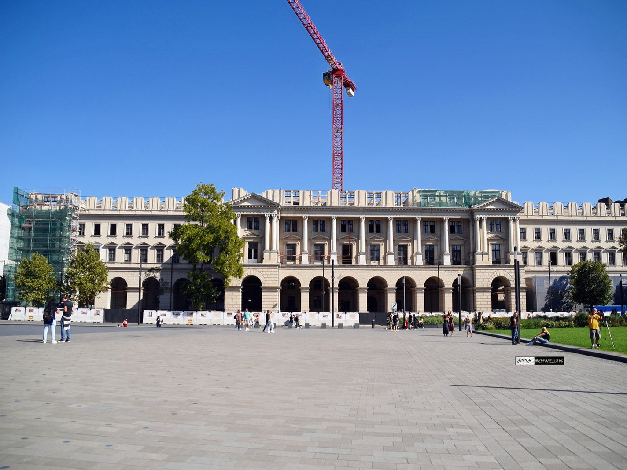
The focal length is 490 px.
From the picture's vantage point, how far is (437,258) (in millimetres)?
71006

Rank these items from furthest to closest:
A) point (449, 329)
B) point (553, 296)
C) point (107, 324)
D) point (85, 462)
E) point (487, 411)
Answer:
point (553, 296) → point (107, 324) → point (449, 329) → point (487, 411) → point (85, 462)

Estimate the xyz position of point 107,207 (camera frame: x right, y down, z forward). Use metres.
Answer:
(-29.09, -3.82, 70.26)

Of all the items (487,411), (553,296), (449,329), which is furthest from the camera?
(553,296)

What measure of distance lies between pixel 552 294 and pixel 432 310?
16.7 metres

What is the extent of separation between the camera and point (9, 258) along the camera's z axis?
2505 inches

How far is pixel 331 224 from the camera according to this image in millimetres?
70893

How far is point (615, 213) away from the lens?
73490 mm

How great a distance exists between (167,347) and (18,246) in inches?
2139

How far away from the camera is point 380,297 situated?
7414cm

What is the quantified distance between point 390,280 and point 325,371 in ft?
181

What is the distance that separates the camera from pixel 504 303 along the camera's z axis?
7088cm

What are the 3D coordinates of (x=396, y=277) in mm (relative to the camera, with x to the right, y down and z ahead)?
(11593, 5869, 68416)

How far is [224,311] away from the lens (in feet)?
196

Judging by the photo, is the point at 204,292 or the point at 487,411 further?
the point at 204,292

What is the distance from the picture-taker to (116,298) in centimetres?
7029

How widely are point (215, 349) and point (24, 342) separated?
808cm

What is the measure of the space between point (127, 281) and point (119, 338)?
44.7 meters

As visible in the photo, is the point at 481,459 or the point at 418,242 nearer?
the point at 481,459

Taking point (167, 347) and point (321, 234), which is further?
point (321, 234)

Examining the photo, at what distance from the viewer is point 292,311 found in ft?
230

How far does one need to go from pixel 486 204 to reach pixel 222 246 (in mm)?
37619

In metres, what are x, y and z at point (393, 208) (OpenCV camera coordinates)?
(11.46, -3.75, 70.23)
